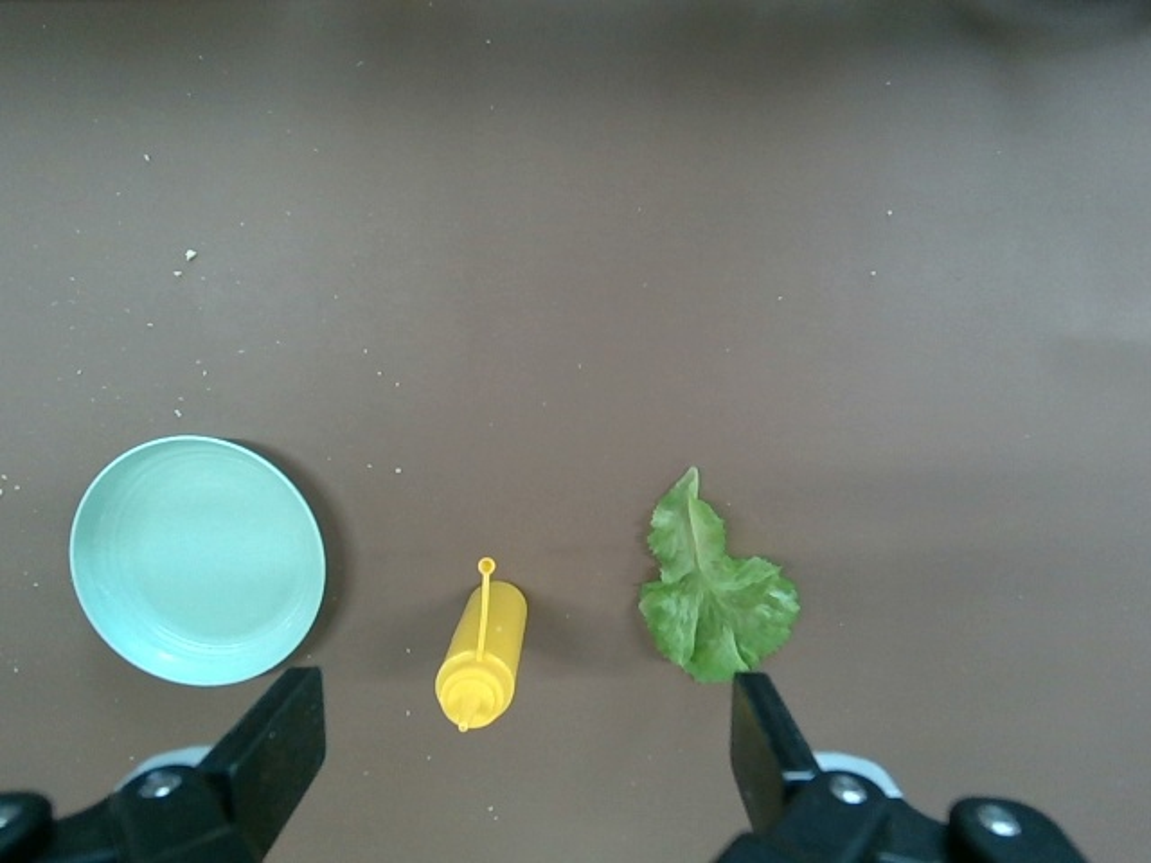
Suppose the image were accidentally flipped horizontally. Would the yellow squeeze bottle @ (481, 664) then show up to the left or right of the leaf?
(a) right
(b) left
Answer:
a
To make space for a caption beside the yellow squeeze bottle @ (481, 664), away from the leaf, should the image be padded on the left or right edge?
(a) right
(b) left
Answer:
b
